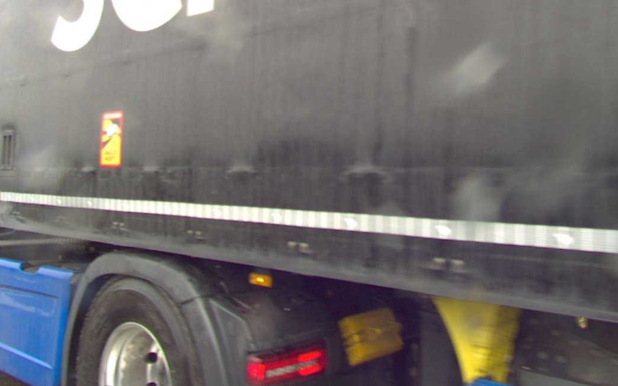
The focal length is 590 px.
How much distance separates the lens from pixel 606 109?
4.39ft

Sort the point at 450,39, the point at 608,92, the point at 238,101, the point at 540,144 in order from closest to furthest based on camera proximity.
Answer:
1. the point at 608,92
2. the point at 540,144
3. the point at 450,39
4. the point at 238,101

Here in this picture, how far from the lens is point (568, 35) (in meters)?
1.39

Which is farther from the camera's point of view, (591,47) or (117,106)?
(117,106)

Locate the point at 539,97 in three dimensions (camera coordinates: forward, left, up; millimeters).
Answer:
(1453, -571, 229)

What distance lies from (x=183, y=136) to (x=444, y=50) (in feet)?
3.91

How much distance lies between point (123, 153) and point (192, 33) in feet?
2.16

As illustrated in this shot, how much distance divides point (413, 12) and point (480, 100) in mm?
316

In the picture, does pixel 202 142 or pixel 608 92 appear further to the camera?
pixel 202 142

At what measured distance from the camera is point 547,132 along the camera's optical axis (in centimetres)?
145

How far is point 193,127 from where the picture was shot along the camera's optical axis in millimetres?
2409

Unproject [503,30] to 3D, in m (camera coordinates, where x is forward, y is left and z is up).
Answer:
(1.47, -0.49, 0.40)

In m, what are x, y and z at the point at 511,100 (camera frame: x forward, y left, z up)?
(1.51, -0.52, 0.23)

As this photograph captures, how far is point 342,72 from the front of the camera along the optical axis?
1.88 metres

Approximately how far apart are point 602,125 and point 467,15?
0.45 metres

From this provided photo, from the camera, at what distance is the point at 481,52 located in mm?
1534

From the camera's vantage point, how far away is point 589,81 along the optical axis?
1.38 meters

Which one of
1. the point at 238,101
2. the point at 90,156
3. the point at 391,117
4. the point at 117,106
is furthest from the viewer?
the point at 90,156

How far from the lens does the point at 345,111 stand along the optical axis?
72.0 inches

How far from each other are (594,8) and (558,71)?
158 millimetres

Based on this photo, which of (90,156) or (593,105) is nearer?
(593,105)

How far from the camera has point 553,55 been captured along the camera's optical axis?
142cm

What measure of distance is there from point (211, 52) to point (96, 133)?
0.89 metres
